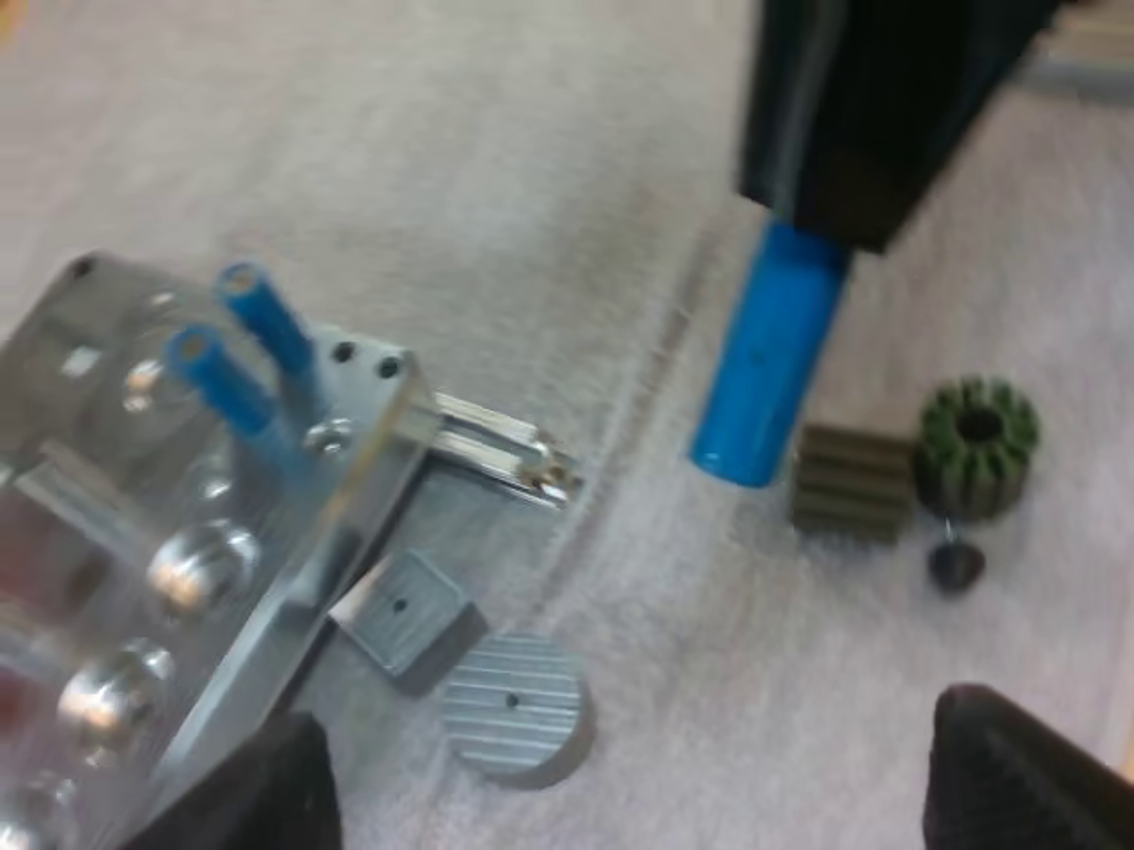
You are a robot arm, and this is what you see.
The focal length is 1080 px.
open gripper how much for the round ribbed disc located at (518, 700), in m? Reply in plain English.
Something like 0.05 meters.
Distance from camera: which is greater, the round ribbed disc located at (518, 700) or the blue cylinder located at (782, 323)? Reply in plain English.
The round ribbed disc, it's more distant.
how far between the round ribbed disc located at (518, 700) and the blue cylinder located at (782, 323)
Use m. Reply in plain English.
Roughly 0.22 meters.
